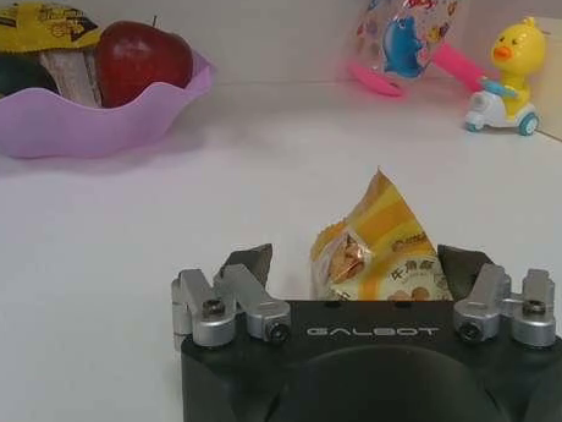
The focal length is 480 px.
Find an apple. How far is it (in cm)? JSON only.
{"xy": [144, 59], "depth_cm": 36.3}
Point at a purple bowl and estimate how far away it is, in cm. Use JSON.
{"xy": [82, 121], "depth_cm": 30.0}
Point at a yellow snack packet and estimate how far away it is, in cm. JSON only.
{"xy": [375, 255], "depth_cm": 18.3}
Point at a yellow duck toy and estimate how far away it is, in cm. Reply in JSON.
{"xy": [512, 72], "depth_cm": 49.6}
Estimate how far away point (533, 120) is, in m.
0.509
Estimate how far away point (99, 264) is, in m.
0.232
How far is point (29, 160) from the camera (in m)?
0.317
